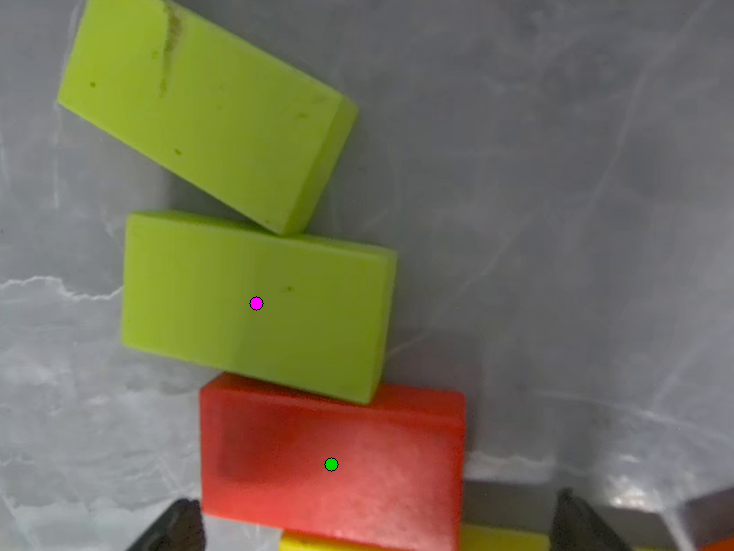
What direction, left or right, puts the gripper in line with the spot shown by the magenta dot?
From what I can see, left.

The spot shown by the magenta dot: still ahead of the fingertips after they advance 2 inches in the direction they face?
Nope.

